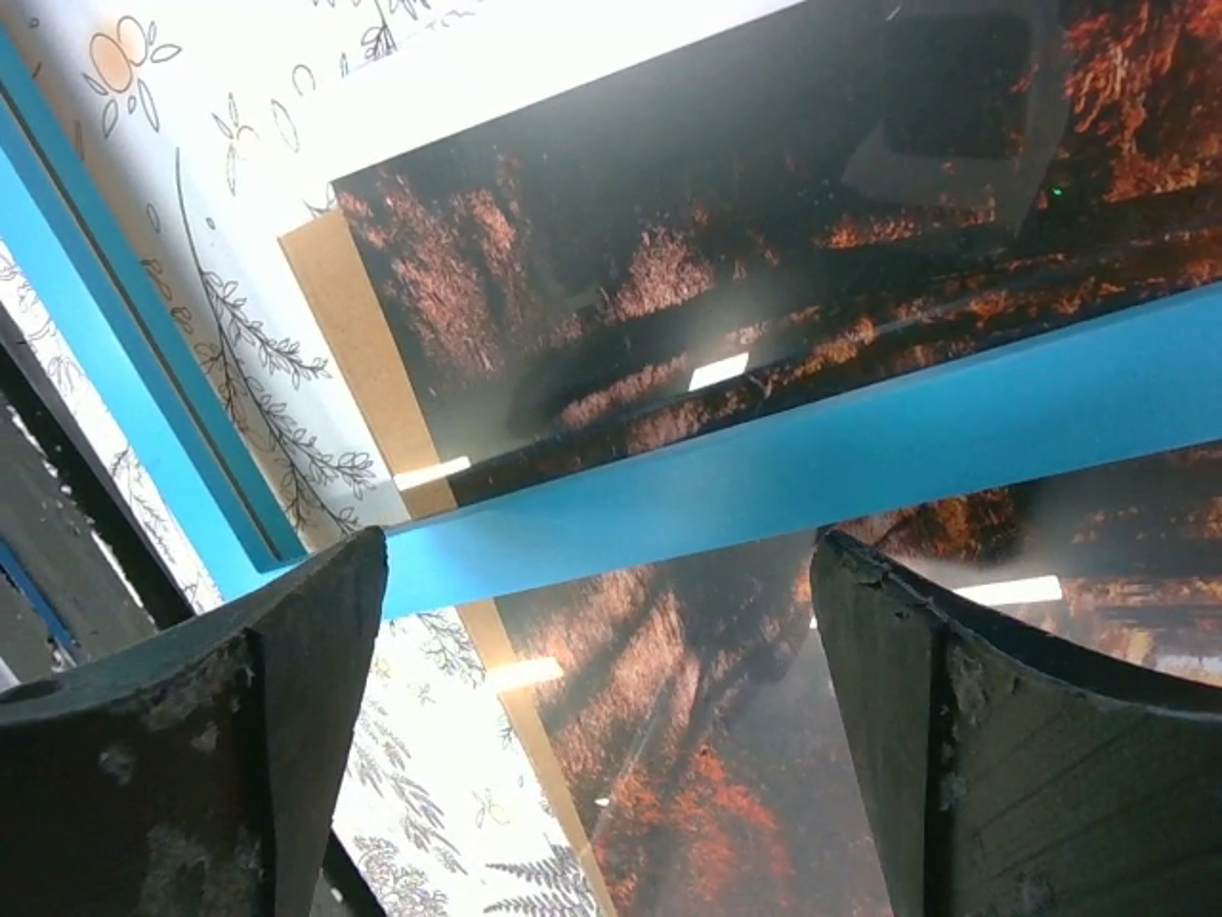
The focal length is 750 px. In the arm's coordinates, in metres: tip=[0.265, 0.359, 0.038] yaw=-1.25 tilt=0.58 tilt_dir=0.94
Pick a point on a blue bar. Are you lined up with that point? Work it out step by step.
Blue bar: at (1121, 386)
Going straight down, the gripper lands at: (603, 541)
Gap right in the picture: about 0.083 m
Gap up in the picture: about 0.041 m
Picture right, in the arm's axes = (cos(yaw), sin(yaw)) = (cos(-1.25), sin(-1.25)) = (0.315, -0.949)
Picture up, in the arm's axes = (-sin(yaw), cos(yaw)) = (0.949, 0.315)
Move = gap right * picture right + gap up * picture up = 0.083 * (0.315, -0.949) + 0.041 * (0.949, 0.315) = (0.065, -0.066) m
New position = tip + move = (0.265, 0.359) + (0.065, -0.066) = (0.330, 0.293) m
Length of the move = sqrt(0.065^2 + (-0.066)^2) = 0.093 m
Lined up (within 0.02 m)? 0.093 >= 0.02, so no
